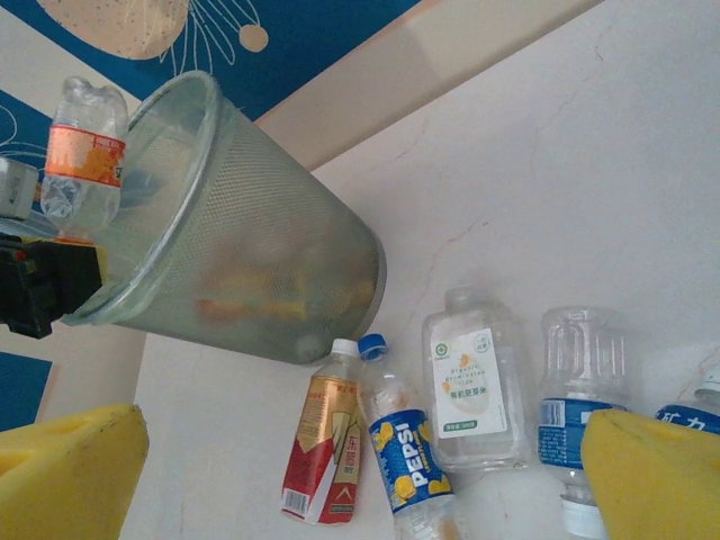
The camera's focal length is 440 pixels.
In 'from the camera, the Pepsi bottle at (405,461) is on the ___ of the blue-labelled bottle at (574,411)', which option is incorrect, left or right?
=> Right
With x growing to the right, is centre_x minus the bin at (248,259)'s x less than zero?
=> No
To retreat from the white-labelled bottle at (473,383), should a gripper at the image's centre head right or left in the picture?
=> Left
Which direction, right or left, is a sideways-moving arm going if it passes over the white-labelled bottle at (473,383) before the red-and-orange bottle at (326,450)?
=> Left
If the photo were flipped vertically, which side would the bin at (248,259) be on, right or left?
=> Left
If I want to set a napkin beside the red-and-orange bottle at (326,450) on the side away from the blue-labelled bottle at (574,411), which side of the red-and-orange bottle at (326,450) is that in the image, right or left?
=> Left
